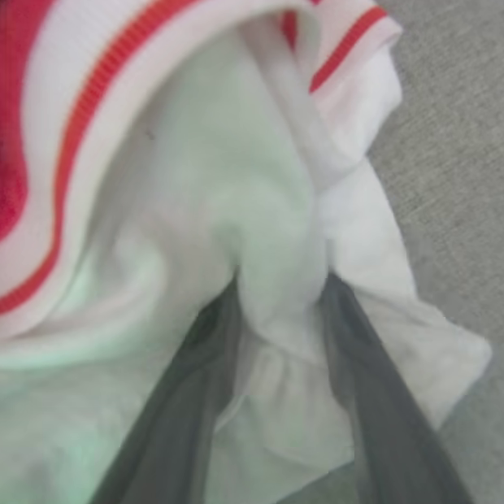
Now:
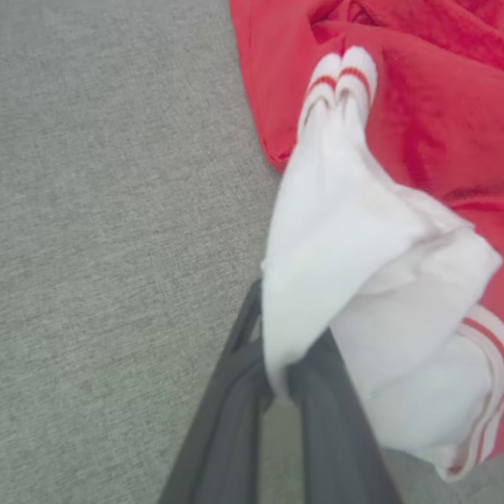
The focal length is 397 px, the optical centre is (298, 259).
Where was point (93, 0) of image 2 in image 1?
out of view
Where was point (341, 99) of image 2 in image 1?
moved
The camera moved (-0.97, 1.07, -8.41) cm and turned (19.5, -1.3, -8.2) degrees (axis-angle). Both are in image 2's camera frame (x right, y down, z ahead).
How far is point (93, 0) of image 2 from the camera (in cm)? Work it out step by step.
Match in image 1: out of view, so can't triangulate
Depth by eye ≈ 23.4 cm
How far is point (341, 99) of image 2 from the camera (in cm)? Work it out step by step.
Match in image 1: it moved, so can't triangulate
Depth by eye ≈ 9.4 cm
